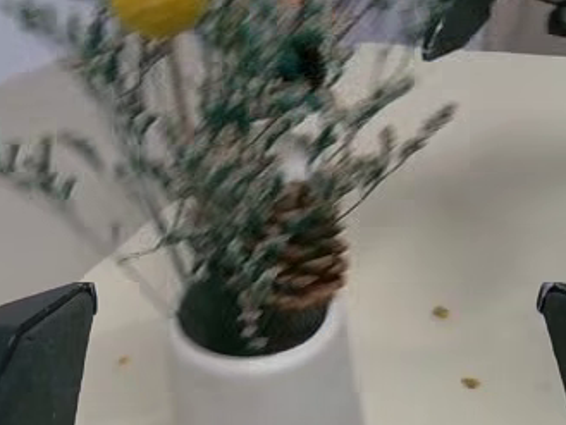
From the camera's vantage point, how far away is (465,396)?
13.49 inches

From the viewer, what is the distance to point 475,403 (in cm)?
33.9

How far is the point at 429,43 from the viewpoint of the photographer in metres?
0.293

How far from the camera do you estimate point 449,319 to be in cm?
39.5

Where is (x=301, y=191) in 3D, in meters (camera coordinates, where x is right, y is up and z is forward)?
(0.005, 0.005, 0.185)

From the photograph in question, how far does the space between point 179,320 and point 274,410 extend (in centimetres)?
4.0

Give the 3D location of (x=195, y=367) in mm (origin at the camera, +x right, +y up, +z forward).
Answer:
(-26, -46, 198)

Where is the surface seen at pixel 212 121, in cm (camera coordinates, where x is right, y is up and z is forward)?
(-1.8, 2.3, 17.4)

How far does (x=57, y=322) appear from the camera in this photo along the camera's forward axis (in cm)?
8.4

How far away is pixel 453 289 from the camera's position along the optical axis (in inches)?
16.47

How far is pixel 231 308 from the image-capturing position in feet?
0.641

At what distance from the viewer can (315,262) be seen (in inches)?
7.73

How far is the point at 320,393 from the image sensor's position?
0.660 ft
